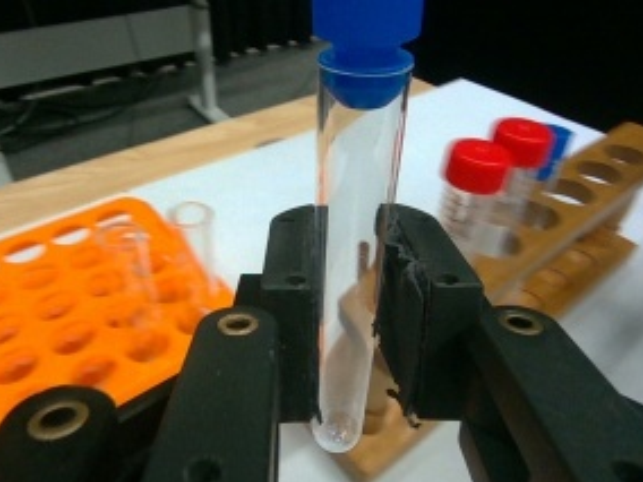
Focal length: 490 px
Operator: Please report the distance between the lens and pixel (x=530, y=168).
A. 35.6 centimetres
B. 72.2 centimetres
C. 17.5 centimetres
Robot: C.
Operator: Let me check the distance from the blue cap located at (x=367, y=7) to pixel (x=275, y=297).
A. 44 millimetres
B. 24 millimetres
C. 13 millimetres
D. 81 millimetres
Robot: A.
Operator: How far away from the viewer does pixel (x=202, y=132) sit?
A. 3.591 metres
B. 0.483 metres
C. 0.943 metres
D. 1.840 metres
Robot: B.
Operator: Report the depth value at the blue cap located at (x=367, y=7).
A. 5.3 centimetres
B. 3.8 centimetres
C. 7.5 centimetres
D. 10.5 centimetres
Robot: A.
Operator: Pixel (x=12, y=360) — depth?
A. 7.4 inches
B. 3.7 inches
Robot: A.
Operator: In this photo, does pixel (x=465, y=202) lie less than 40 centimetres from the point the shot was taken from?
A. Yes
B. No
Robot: A.
